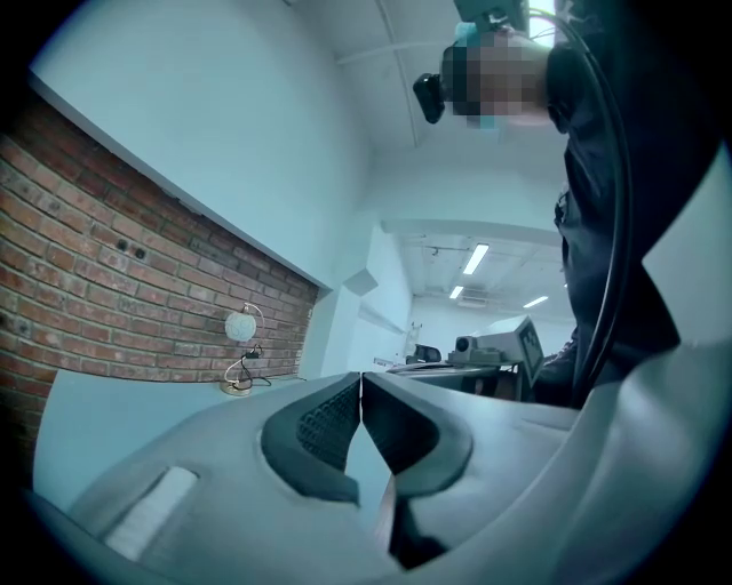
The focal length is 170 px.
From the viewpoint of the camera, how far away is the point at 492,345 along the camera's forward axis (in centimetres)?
15.1

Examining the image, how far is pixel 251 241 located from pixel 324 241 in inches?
19.49

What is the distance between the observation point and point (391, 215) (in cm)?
138.9

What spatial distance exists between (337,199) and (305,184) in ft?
1.133

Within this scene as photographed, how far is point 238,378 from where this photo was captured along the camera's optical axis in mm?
713

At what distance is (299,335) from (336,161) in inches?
50.27

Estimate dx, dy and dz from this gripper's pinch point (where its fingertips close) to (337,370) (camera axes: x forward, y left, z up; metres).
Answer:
(1.201, 0.207, -0.581)

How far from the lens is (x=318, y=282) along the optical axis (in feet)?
3.758

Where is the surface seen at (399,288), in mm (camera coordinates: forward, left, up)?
(3420, -742, 72)

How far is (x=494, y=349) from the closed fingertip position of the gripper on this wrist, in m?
0.133

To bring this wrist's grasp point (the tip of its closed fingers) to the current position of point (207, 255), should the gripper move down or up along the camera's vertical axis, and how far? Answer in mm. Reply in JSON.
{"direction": "up", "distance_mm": 205}

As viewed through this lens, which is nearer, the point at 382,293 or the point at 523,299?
the point at 382,293

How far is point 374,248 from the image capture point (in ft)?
4.416

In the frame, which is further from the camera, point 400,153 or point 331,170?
point 400,153

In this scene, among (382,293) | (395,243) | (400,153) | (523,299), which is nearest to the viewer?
(400,153)

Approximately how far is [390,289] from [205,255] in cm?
255.8

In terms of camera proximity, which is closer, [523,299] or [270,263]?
[270,263]

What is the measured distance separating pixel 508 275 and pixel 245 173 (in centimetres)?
456.2

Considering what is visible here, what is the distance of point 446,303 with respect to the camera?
4527 mm

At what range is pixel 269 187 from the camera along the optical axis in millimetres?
651

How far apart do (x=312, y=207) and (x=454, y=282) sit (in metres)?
4.229

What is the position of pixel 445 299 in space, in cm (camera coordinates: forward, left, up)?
(456.8, -231.8, -22.1)

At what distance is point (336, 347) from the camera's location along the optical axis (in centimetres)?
127.1

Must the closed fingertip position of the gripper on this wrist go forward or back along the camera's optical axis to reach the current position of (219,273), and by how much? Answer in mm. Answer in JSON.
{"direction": "forward", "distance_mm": 510}

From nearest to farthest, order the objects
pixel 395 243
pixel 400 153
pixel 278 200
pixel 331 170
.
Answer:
pixel 278 200, pixel 331 170, pixel 400 153, pixel 395 243

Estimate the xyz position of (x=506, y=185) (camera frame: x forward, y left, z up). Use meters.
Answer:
(1.096, -1.237, 0.922)

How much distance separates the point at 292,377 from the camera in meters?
1.032
